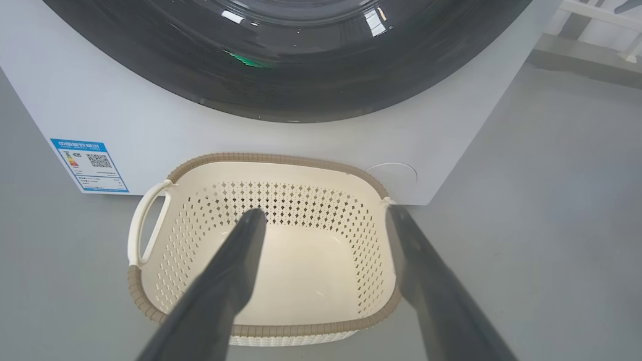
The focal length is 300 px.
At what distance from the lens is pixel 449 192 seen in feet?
1.997

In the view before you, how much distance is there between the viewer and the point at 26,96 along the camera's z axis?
336 millimetres

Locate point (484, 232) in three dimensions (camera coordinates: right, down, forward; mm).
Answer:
(304, 98, 554)

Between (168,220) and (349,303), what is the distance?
0.856 ft

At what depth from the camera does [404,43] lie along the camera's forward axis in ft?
0.939

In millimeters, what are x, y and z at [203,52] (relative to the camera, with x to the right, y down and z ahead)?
(-111, -121, 283)

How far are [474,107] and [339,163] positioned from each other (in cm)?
19.4

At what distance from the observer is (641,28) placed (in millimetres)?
1014

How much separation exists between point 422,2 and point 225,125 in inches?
10.47

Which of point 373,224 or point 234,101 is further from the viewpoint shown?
point 373,224

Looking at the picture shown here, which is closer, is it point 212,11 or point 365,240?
point 212,11

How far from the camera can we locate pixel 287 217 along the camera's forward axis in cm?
49.6

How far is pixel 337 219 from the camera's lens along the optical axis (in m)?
0.488

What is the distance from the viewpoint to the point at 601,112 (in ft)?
3.198

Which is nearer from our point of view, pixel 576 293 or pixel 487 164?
pixel 576 293

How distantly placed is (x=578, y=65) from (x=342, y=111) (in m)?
1.297

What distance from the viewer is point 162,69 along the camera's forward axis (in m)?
0.284

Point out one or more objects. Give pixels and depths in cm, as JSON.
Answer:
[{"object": "washing machine", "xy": [143, 112], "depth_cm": 36.2}, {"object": "black door", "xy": [286, 87], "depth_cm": 30.9}, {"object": "blue sticker", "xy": [89, 165], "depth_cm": 42.5}]
